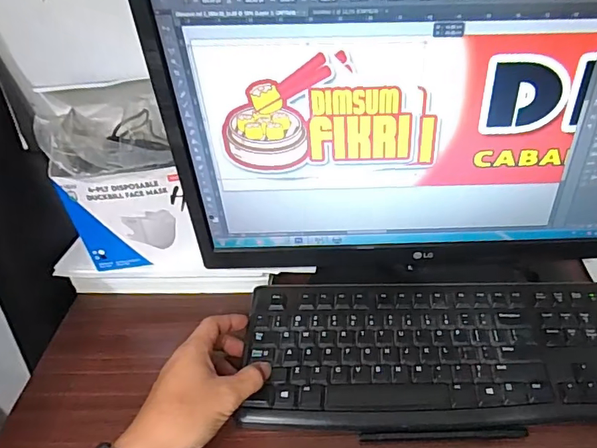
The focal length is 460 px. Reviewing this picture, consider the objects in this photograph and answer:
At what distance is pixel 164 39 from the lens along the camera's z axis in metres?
0.354

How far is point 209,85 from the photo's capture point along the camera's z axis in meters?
0.371

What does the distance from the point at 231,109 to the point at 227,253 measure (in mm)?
153

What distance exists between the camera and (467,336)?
1.422ft

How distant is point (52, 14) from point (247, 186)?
9.49 inches

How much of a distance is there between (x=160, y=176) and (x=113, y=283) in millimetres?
174

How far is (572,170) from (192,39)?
331mm

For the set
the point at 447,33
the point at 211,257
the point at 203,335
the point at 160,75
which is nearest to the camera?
the point at 447,33

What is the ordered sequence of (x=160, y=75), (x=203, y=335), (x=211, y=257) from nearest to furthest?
(x=160, y=75) → (x=203, y=335) → (x=211, y=257)

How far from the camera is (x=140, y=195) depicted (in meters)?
0.471

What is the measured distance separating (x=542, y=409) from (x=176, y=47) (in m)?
0.425

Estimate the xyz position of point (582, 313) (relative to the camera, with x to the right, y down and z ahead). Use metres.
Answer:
(0.291, 0.092, 0.433)

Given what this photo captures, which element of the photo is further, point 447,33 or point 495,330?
point 495,330

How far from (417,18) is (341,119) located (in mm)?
94

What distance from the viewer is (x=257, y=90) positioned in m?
0.369

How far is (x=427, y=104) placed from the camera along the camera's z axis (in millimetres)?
362

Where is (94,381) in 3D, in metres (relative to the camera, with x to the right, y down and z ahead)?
(-0.198, 0.157, 0.479)

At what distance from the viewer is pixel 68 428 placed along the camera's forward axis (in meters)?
0.437

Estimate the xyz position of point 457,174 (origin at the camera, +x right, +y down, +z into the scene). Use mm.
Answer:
(142, -44, 395)

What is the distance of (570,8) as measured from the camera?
0.311 meters

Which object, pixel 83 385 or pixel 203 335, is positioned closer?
pixel 203 335

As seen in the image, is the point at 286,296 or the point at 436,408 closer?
the point at 436,408

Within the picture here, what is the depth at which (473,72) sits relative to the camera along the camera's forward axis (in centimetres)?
34.3
